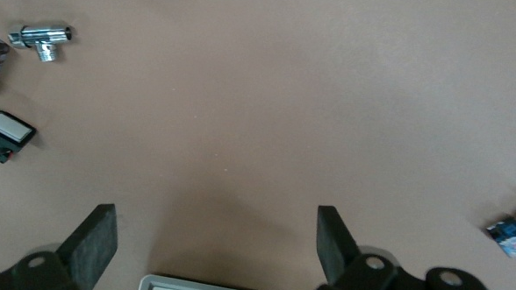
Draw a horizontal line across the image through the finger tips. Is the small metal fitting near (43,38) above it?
yes

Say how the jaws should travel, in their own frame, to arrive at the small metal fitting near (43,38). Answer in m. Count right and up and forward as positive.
(-0.193, 0.105, 0.198)

